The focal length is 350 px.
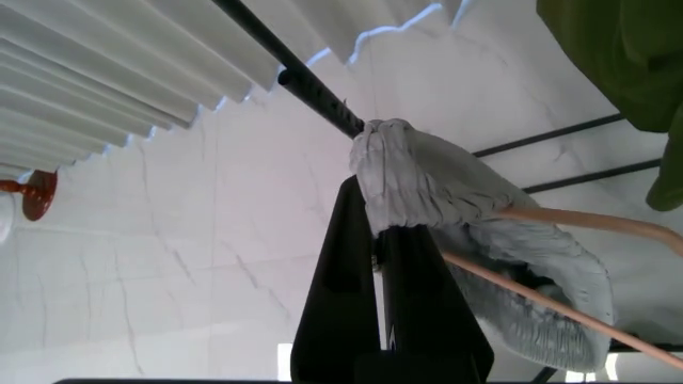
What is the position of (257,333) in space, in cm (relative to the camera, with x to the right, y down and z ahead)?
(-31.2, 53.2, 130.9)

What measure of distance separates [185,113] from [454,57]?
4.298 ft

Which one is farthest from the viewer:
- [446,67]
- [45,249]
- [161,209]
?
[45,249]

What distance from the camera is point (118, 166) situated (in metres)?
2.057

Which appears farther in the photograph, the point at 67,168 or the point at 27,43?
the point at 67,168

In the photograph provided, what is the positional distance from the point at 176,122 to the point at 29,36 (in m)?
0.660

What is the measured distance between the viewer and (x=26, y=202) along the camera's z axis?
243.6 centimetres

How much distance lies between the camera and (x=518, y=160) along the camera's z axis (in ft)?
3.375

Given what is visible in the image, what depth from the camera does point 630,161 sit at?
0.898 meters

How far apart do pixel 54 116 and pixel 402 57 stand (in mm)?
1700

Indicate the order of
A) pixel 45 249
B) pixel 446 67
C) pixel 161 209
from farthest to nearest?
pixel 45 249 → pixel 161 209 → pixel 446 67

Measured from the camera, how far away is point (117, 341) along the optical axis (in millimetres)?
1635

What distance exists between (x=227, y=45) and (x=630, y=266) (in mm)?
1459

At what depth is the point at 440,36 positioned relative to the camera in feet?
4.103

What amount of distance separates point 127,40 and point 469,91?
1231mm

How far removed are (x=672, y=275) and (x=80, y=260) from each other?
101.66 inches

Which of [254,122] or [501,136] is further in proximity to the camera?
[254,122]

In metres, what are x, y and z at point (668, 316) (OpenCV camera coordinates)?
(0.771, 0.287, 0.802)

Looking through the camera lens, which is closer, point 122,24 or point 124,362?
point 122,24

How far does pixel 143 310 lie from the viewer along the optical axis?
162.0cm

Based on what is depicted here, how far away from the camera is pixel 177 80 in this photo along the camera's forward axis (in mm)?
1495

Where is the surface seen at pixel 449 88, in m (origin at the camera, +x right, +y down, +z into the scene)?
(0.380, -0.365, 1.186)

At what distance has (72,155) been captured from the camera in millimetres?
2179
